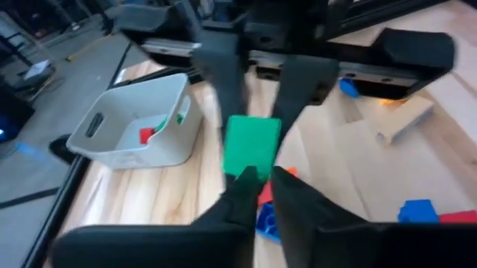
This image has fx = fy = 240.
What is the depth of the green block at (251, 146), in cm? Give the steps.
Real size ≈ 2.7 cm
Edges: (224, 143), (277, 150)
Apparent size = √((277 - 224)² + (150 - 143)²) = 53 px
Distance from the camera = focal length × real size / apparent size = 240 × 2.7 / 53 = 12.2 cm
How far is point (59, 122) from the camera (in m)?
2.565
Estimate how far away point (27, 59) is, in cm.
350.1
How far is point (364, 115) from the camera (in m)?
0.334
